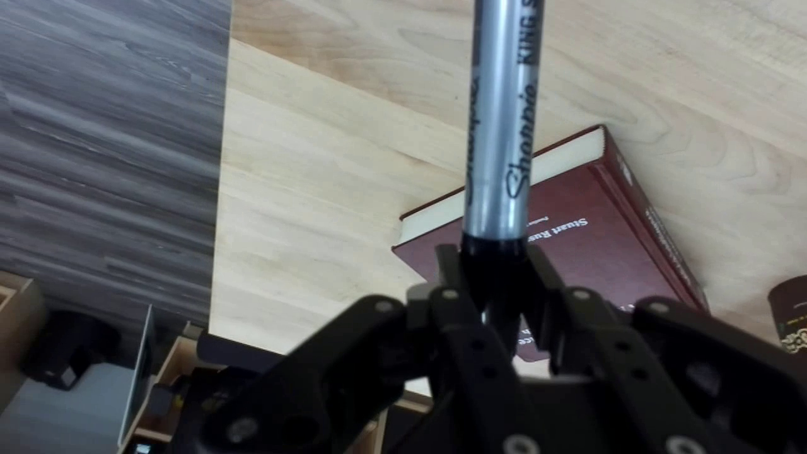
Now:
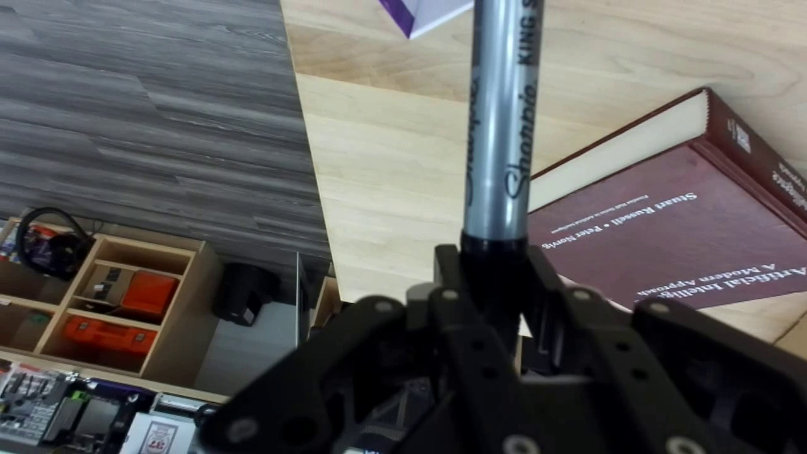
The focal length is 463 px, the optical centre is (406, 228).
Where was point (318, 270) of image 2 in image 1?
[171, 329]
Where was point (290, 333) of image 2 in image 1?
[119, 404]
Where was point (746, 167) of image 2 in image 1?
[629, 197]
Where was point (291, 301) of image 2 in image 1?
[129, 364]
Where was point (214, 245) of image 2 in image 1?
[43, 285]
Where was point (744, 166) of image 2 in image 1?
[627, 196]
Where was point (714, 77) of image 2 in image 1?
[608, 117]
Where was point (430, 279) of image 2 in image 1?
[318, 310]
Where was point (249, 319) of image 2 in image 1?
[69, 381]
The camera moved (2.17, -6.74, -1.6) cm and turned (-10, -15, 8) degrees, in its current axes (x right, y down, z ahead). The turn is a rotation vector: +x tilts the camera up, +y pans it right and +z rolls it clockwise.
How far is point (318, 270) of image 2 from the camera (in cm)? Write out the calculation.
In image 1: (171, 329)
Lens distortion: small
With the camera's turn undone = (171, 329) rotated by (10, 15, -8) degrees = (321, 262)
Parallax in y = 262 - 270 = -8 px, too small to triangulate
Depth by eye ~ 348.7 cm
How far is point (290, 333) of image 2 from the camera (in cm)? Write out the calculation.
In image 1: (119, 404)
Lens distortion: small
With the camera's turn undone = (119, 404) rotated by (10, 15, -8) degrees = (293, 327)
Parallax in y = 327 - 333 = -6 px, too small to triangulate
Depth by eye ~ 423.8 cm
